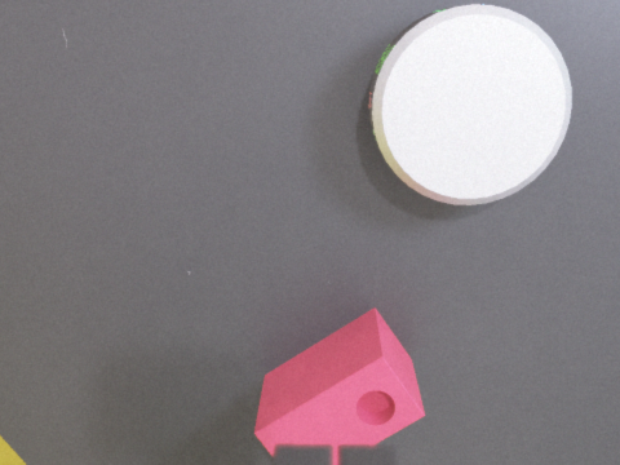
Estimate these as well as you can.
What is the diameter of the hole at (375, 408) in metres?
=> 0.02 m
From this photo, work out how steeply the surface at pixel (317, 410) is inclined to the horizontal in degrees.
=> 0°
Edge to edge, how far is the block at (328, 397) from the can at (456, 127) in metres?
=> 0.07 m
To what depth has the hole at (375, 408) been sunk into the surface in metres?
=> 0.01 m
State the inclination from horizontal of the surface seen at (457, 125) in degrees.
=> 0°
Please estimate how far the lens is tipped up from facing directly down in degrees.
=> 17°
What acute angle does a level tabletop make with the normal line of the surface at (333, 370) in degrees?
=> 0°
